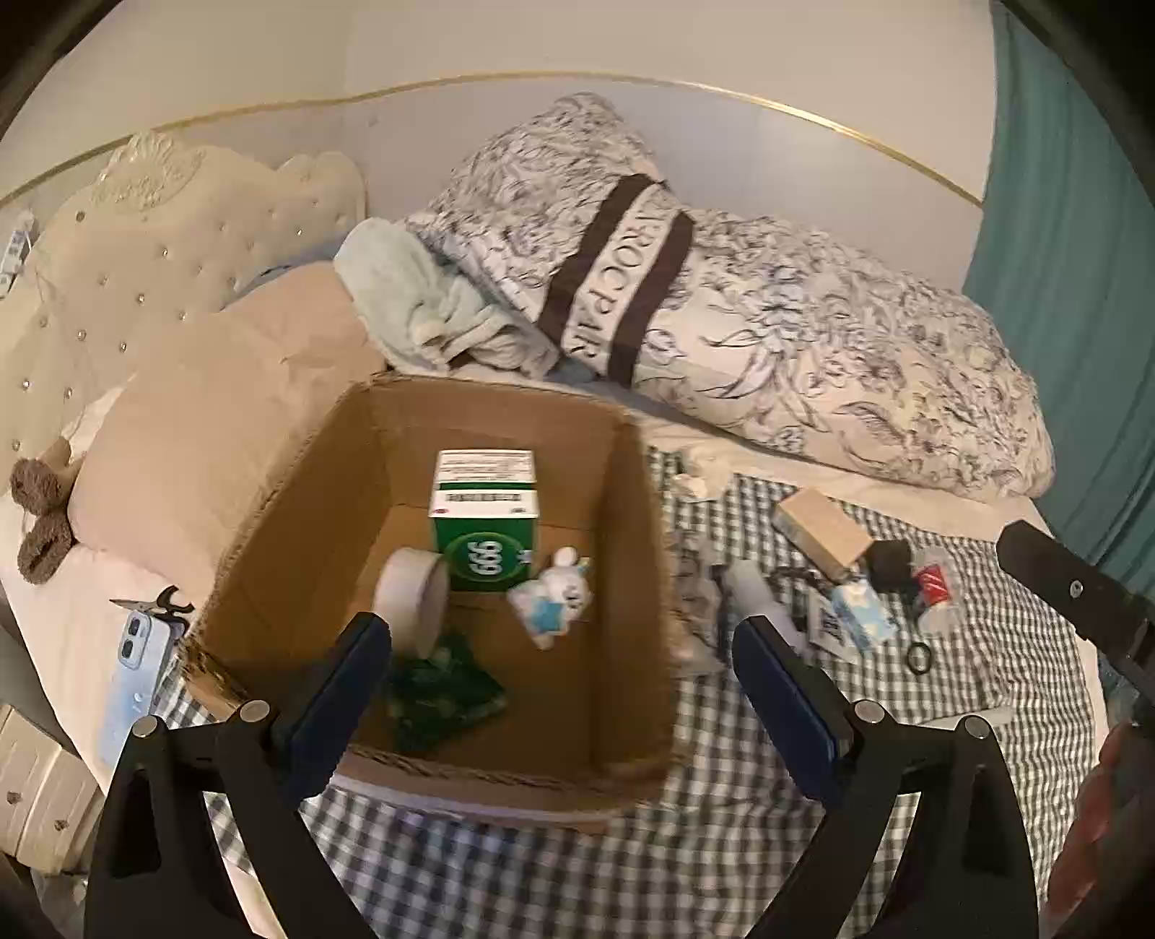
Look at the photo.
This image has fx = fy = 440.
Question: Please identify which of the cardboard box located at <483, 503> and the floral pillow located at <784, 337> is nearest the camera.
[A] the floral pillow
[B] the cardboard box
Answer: B

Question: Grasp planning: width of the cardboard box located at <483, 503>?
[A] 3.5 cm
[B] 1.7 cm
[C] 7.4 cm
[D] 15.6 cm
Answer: C

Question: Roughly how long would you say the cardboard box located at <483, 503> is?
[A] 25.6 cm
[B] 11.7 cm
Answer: B

